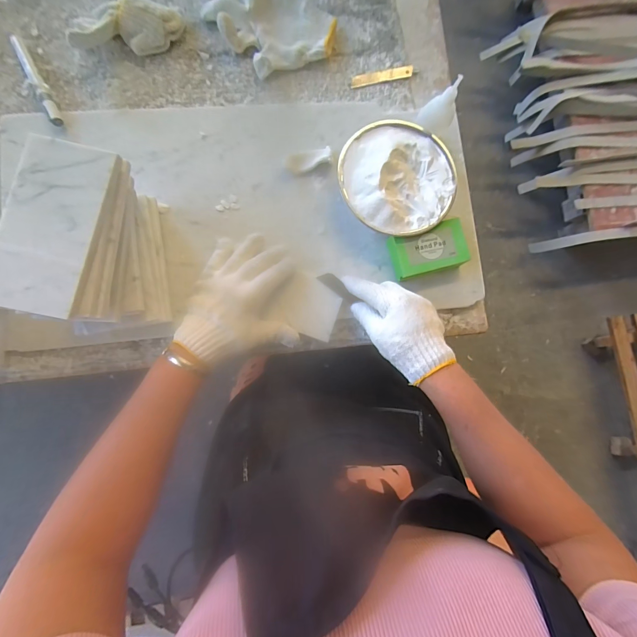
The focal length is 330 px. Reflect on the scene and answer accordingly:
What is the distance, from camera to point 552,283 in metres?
1.411

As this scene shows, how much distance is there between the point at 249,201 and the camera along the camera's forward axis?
1.408ft

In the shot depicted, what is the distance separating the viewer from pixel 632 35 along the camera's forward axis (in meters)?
1.157

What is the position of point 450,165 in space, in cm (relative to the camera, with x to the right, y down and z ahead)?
(16.9, -19.6, 41.7)

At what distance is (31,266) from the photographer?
0.901ft

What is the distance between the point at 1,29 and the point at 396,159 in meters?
0.548

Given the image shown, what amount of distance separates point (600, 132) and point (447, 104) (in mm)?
1228

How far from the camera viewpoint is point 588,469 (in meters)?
1.362

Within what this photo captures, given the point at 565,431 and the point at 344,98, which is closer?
the point at 344,98

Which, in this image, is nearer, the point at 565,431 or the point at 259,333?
the point at 259,333

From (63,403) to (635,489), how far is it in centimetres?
218.1

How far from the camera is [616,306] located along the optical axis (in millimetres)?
1373

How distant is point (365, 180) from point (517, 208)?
1196mm

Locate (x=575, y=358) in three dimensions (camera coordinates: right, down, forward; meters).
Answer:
(1.106, 0.171, 1.401)

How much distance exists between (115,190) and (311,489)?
12.19 inches

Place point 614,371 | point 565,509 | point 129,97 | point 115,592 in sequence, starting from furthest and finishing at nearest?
point 614,371
point 129,97
point 565,509
point 115,592

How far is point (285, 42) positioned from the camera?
45.1 centimetres

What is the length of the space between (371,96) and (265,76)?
15.0 cm

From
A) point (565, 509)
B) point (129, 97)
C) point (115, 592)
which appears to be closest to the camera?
point (115, 592)

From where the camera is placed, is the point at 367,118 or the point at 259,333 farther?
the point at 367,118

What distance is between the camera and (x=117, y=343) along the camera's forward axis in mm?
405

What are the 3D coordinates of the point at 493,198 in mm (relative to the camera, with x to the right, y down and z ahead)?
(713, -489, 1331)

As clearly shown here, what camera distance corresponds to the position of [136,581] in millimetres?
403
